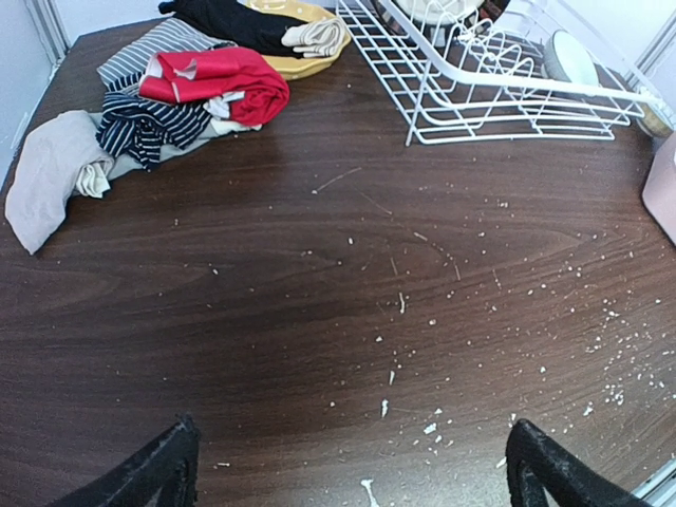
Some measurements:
Where along the depth axis is point (247, 92), counting from the camera? Answer in mm.

~258 millimetres

Length of the straight line joining point (136, 133) and point (176, 408)? Answer in mm.

~213 millimetres

Please report the distance between the lens and point (409, 350). Answer in mm.

~254 millimetres

What is the Euclidean distance between point (358, 53) and point (409, 350)? Answer in mm.

~365 millimetres

Camera distance of point (218, 165)? Answer in mm.

~296 millimetres

Find the real distance, not the image one, between point (451, 97) and point (247, 92). Answer in mm.

~248 millimetres

Point (176, 408) or point (451, 97): which one is farther away from the camera?

point (451, 97)

